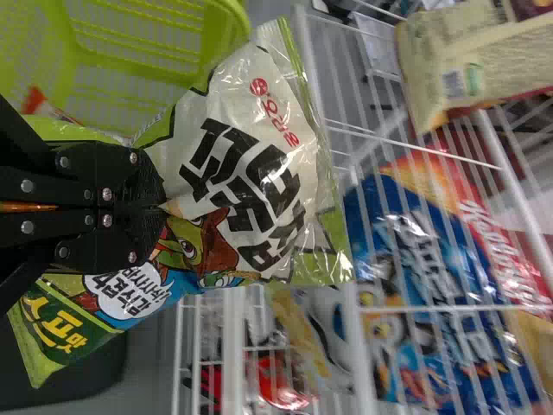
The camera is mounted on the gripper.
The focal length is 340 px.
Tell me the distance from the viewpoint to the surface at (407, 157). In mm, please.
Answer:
360
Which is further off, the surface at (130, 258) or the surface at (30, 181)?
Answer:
surface at (130, 258)
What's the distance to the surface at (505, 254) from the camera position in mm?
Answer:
341
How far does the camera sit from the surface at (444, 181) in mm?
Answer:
352
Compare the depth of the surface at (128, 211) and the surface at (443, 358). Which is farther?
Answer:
surface at (443, 358)
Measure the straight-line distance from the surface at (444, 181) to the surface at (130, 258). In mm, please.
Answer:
319
